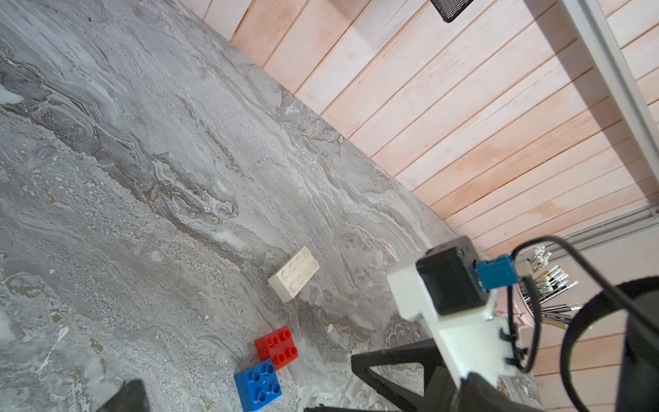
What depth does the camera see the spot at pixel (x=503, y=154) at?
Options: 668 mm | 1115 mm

668 mm

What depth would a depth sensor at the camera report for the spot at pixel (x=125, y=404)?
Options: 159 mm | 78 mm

78 mm

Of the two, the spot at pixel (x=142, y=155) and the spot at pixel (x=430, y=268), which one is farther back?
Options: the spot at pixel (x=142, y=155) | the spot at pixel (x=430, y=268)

the spot at pixel (x=142, y=155)

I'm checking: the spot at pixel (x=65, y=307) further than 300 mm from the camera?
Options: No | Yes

No

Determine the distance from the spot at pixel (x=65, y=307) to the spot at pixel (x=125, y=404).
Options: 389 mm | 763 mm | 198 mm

198 mm

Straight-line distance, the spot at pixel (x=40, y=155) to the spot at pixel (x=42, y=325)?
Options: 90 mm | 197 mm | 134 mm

134 mm

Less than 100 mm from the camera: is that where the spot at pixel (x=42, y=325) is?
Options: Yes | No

No

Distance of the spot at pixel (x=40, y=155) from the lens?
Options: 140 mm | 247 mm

247 mm

